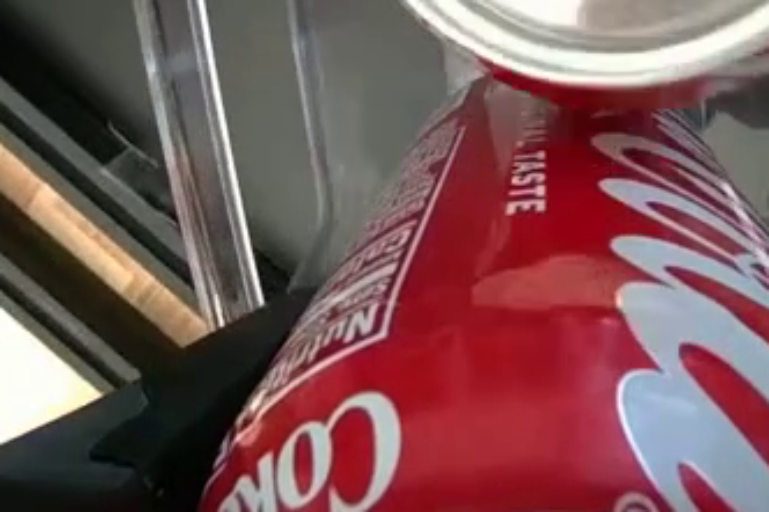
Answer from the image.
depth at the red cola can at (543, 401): 0.05 meters
